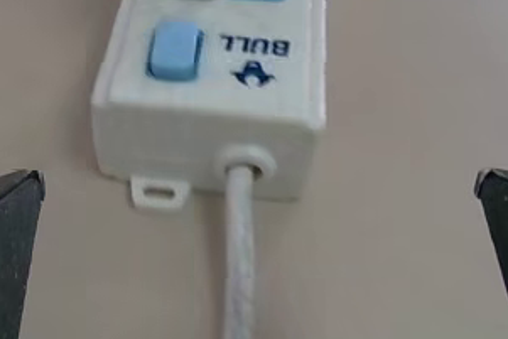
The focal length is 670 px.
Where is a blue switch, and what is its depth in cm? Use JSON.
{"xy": [178, 37], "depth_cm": 16.5}
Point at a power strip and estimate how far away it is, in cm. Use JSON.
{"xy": [211, 85], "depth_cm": 16.0}
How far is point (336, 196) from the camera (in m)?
0.184
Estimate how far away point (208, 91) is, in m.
0.159
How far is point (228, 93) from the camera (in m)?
0.158
